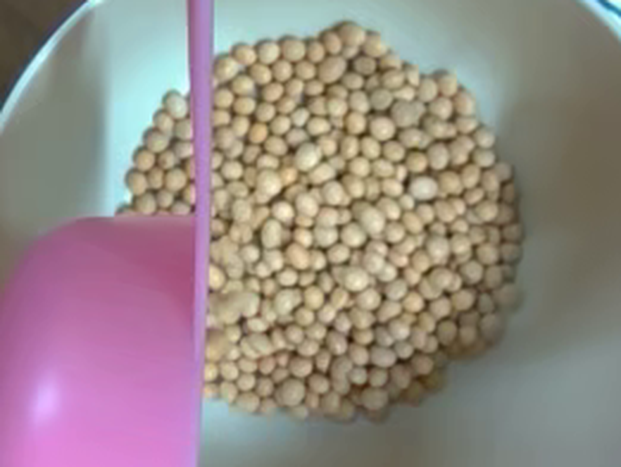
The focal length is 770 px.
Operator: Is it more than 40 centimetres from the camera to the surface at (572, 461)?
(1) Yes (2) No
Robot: 2
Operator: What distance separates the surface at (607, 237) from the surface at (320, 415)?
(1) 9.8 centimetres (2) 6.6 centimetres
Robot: 1
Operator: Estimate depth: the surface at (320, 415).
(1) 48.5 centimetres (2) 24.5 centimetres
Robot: 2
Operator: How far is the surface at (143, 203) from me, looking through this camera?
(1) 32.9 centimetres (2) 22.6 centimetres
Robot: 2
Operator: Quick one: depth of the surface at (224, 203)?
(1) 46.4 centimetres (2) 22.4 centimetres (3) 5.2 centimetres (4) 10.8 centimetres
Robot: 2
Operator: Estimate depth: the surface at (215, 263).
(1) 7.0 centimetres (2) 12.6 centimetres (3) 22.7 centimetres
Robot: 3
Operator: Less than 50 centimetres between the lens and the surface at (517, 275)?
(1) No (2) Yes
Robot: 2
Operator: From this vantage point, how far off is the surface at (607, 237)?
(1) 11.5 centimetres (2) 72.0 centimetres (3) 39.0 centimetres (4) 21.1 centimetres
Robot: 4
